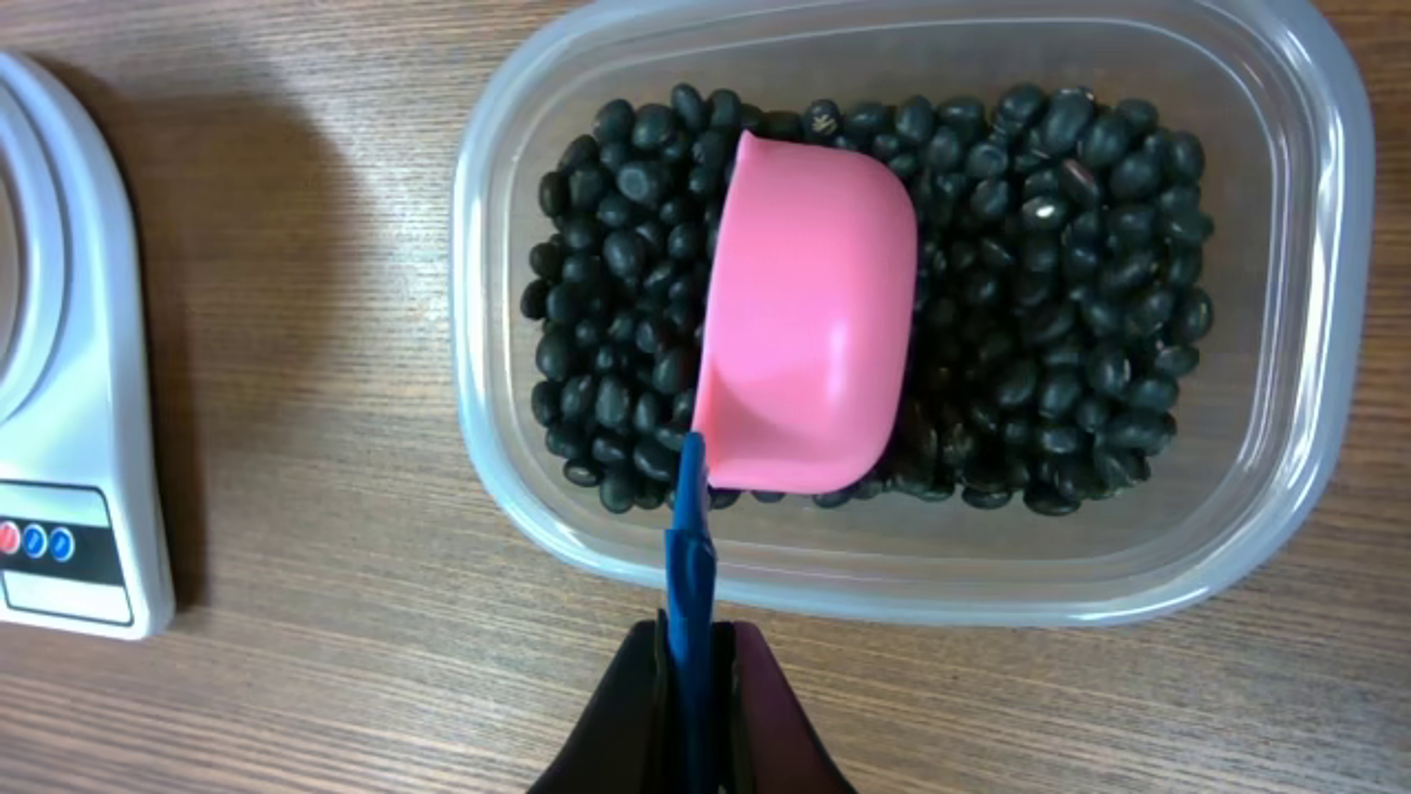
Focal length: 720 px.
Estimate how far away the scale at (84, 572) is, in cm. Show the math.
True size ~ 19.1 cm
Edge pixels: (87, 115), (87, 631)
Apparent size = 631 - 115 = 516 px
Distance = focal length * true size / apparent size = 720 * 19.1 / 516 = 26.7 cm
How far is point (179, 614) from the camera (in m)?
0.280
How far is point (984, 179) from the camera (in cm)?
16.0
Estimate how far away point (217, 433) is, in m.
0.265
